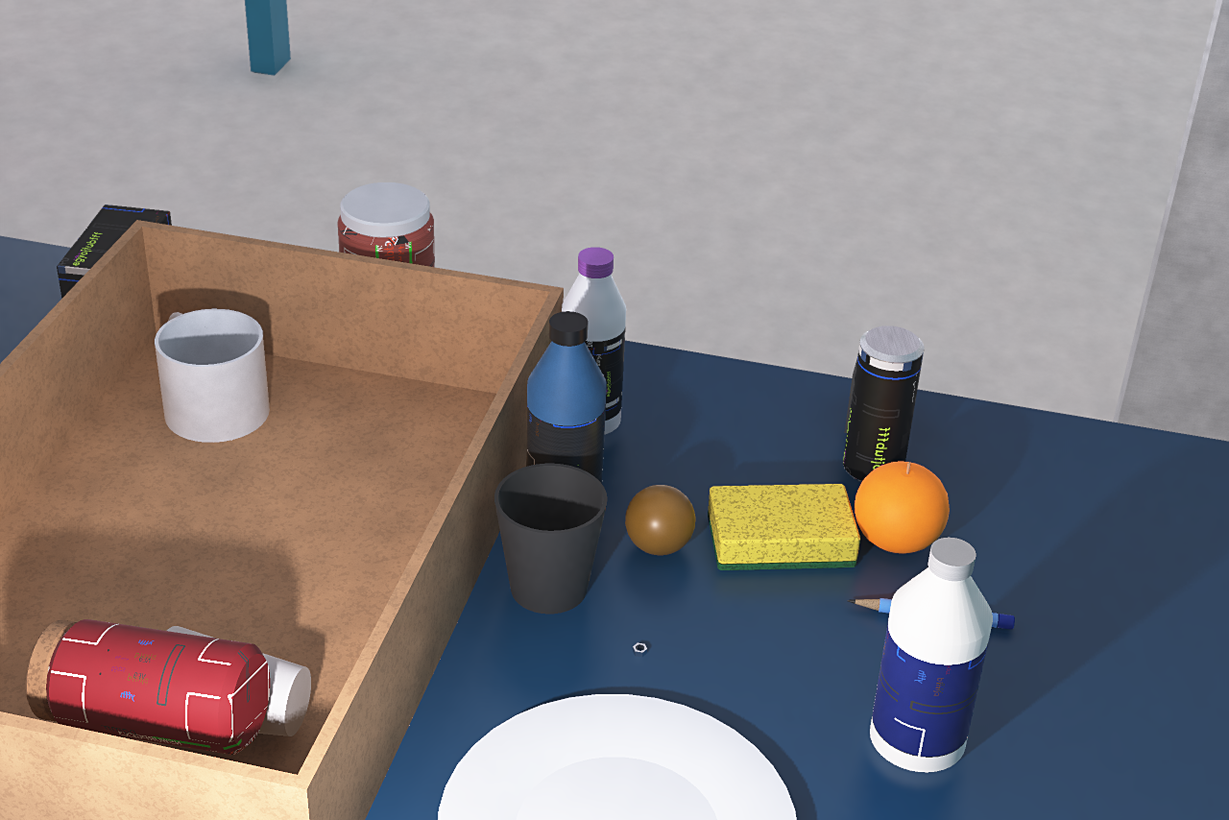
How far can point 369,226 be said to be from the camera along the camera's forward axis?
5.188 feet

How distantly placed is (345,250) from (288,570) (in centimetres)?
33.9

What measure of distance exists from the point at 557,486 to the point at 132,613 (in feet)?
1.113

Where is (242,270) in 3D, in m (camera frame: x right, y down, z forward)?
(-0.335, -0.126, 1.605)

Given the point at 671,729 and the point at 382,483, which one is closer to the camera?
the point at 671,729

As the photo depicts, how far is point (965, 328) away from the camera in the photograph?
2.904 meters

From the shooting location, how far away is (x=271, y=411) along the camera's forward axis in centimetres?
158.0

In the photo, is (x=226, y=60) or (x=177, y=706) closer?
(x=177, y=706)

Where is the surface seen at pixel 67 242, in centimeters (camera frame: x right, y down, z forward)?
(-92.7, -28.4, 302.0)

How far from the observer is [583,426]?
1.396m

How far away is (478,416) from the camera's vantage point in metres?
1.586

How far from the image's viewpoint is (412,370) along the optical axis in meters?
1.624

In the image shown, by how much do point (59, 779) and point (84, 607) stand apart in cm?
26.3

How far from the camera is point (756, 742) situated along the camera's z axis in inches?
50.31

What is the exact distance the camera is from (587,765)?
124.8 cm

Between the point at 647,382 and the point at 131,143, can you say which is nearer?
the point at 647,382

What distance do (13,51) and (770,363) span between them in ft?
5.940
